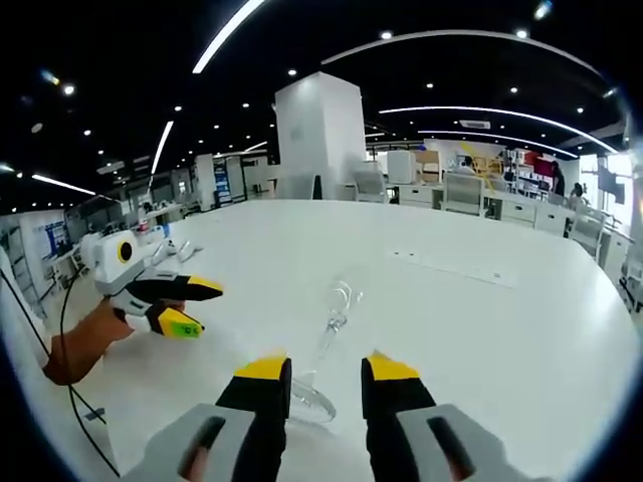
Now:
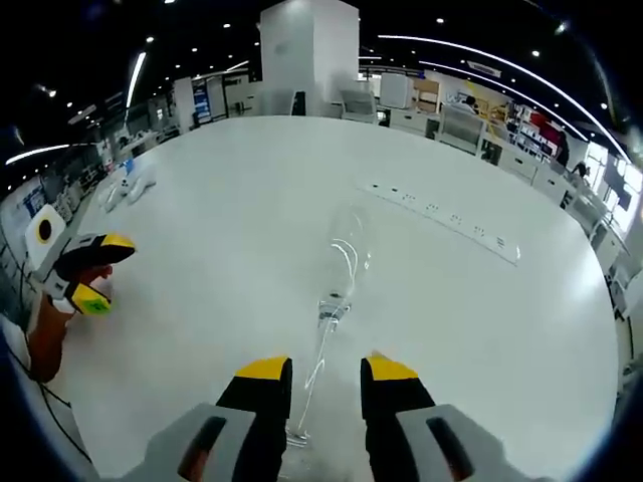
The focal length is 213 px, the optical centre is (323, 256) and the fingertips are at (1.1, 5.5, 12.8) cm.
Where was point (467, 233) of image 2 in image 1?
[466, 274]
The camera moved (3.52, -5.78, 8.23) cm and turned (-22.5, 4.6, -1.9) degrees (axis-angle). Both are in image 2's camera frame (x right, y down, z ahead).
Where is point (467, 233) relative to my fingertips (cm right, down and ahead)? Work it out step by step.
In image 1: (466, 274)
Lens distortion: too large to triangulate
Depth ≈ 26.6 cm
Right of the camera ≈ 21.6 cm
Down from the camera ≈ -3.4 cm
From the fingertips = (right, down, depth) − fingertips = (21.6, -3.4, 26.6) − (1.1, 5.5, 12.8) = (20.5, -8.9, 13.8) cm
Would the fingertips close on that exact spot? no
